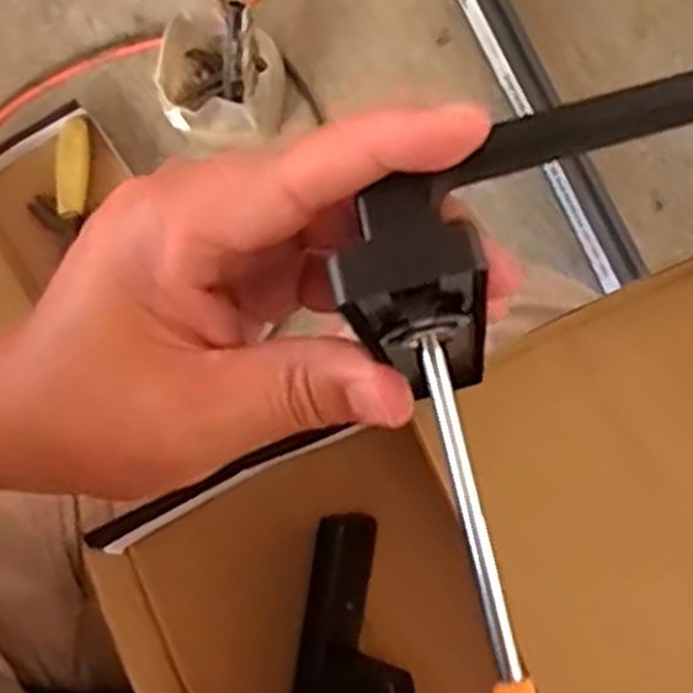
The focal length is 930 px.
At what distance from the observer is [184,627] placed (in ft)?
1.404

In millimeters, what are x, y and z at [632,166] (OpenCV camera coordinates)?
(299, -188, 947)

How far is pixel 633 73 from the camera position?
947mm

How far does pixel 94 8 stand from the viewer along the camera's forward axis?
104.6cm

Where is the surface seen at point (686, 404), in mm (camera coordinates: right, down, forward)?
(140, 23, 376)

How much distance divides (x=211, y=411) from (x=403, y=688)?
0.183 m

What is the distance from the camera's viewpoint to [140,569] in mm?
426

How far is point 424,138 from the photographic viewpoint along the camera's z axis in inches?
8.68

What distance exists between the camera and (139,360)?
25.4 centimetres

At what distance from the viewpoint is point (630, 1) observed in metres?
0.979

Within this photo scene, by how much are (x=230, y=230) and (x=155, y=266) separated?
2.3cm

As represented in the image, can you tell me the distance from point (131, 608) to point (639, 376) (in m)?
0.241

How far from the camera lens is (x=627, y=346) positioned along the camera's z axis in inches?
14.83

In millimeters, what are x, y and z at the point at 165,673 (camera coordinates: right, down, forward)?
(-78, 142, 424)

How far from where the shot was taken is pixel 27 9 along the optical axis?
3.351 feet

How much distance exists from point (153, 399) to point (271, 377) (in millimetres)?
32

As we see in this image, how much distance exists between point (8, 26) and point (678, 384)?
888 millimetres
